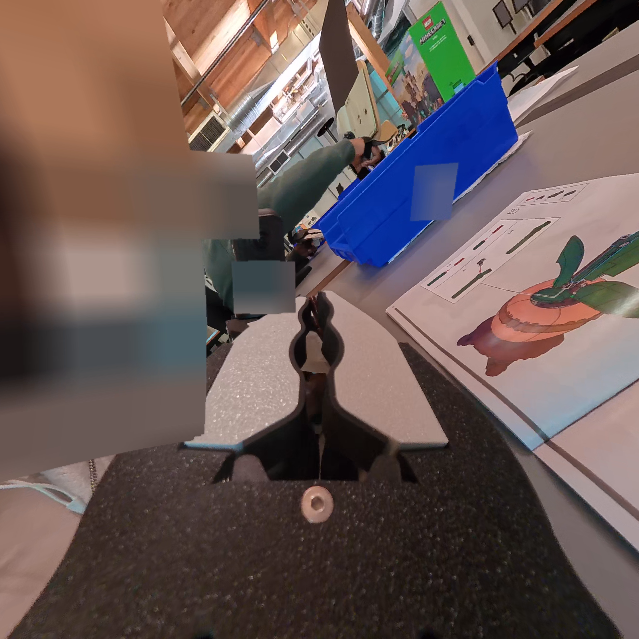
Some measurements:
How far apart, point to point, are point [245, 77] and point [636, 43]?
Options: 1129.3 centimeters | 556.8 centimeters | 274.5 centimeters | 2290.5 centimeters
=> 556.8 centimeters
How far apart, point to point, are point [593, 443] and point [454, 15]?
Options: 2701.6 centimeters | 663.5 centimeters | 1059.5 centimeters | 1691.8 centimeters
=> 663.5 centimeters
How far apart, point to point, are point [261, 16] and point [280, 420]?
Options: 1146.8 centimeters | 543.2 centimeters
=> 543.2 centimeters
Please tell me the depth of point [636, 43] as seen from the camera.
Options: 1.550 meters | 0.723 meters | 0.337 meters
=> 0.337 meters
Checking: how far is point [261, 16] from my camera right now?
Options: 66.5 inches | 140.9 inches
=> 140.9 inches
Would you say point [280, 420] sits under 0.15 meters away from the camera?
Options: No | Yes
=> Yes
